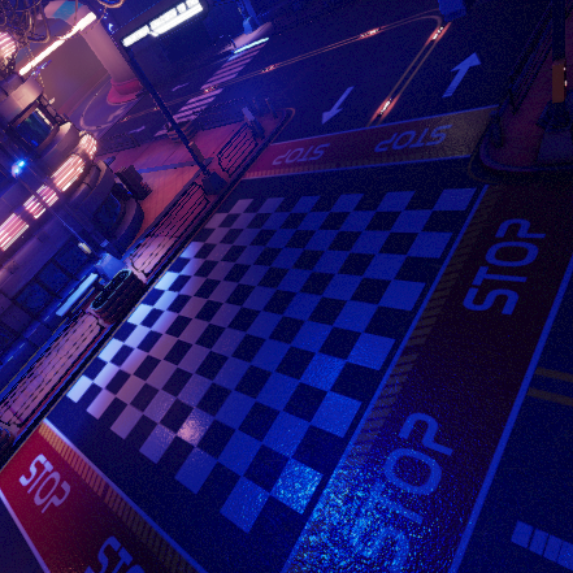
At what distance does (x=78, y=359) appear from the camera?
1579 centimetres

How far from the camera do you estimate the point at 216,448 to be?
10176 mm

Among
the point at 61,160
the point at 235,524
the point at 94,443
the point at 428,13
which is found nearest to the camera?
the point at 235,524

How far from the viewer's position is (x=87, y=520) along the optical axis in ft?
33.9

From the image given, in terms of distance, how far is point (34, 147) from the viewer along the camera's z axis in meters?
18.2

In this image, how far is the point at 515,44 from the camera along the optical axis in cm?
1722

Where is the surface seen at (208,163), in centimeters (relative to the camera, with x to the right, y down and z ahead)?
(-439, -668, 2348)

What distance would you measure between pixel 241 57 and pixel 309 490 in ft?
122

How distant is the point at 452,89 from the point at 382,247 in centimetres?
836

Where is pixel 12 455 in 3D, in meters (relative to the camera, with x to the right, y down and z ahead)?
(-9.98, 6.15, 13.78)

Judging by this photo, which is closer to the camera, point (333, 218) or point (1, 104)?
point (333, 218)

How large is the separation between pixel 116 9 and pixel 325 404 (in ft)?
157

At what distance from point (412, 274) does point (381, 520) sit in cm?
626

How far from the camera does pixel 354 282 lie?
40.0 ft

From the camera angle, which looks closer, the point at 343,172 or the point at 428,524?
the point at 428,524

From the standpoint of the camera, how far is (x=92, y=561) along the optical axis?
9.36m

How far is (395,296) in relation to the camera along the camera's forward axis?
1115 cm

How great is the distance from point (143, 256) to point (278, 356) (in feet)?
35.5

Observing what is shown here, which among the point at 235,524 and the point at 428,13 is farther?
the point at 428,13

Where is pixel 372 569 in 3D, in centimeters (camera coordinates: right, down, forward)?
(150, 500, 698)

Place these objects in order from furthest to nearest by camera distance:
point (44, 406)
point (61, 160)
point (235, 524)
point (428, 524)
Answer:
point (61, 160)
point (44, 406)
point (235, 524)
point (428, 524)

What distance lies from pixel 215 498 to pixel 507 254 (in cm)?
907

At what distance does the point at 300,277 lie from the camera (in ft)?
44.1
